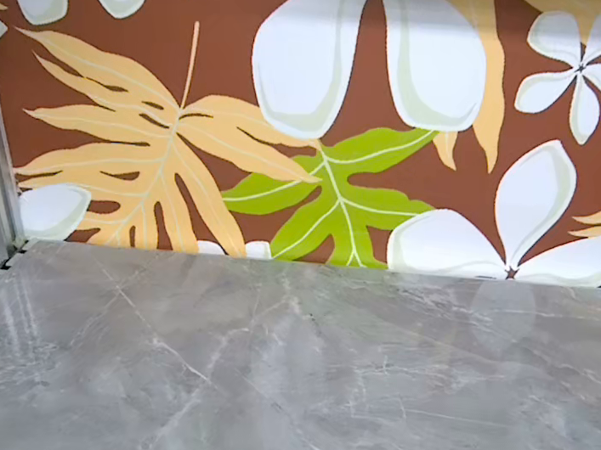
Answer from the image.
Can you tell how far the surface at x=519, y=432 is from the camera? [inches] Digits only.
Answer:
12.7
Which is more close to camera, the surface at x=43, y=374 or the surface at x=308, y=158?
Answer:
surface at x=43, y=374
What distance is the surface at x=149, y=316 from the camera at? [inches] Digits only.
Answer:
16.2
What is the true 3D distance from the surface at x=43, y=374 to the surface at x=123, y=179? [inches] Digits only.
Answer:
8.6
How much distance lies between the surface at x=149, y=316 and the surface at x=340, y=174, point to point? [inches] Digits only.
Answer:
8.0
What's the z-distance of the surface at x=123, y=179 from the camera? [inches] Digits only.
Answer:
20.9
